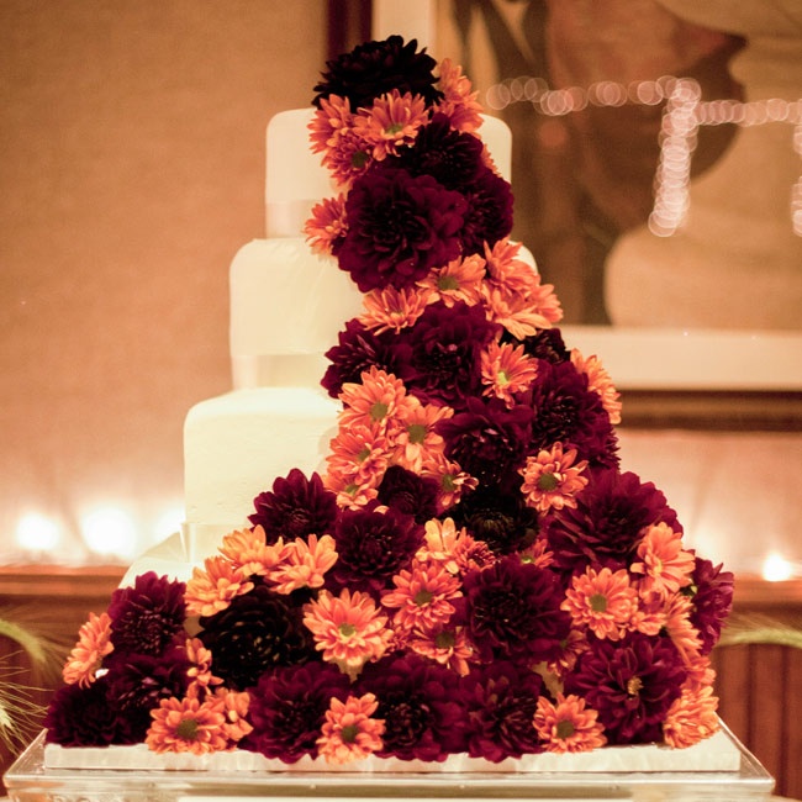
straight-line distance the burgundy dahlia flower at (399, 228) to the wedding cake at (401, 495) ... 0.164 m
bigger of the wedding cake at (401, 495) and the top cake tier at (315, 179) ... the wedding cake
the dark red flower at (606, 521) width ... 0.072 m
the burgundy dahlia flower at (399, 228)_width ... 0.080 m
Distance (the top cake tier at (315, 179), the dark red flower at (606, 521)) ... 0.317 m
